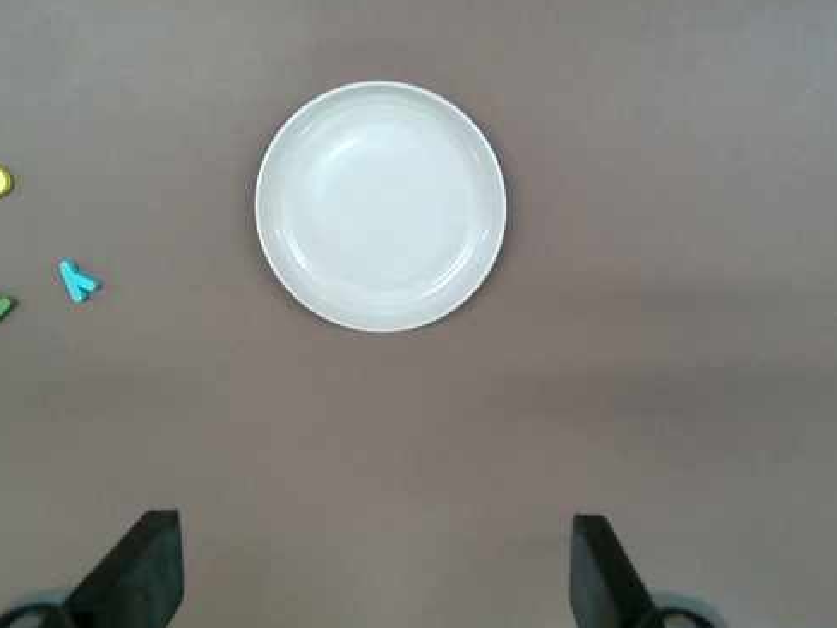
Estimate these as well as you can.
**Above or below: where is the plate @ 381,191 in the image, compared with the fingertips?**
In the image, the plate @ 381,191 is above the fingertips.

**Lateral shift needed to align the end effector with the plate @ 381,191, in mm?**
Close to 22 mm to the left.

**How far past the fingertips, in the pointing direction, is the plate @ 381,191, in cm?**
Approximately 39.1 cm.

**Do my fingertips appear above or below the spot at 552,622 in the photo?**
The fingertips appear above the spot at 552,622 in the photo.

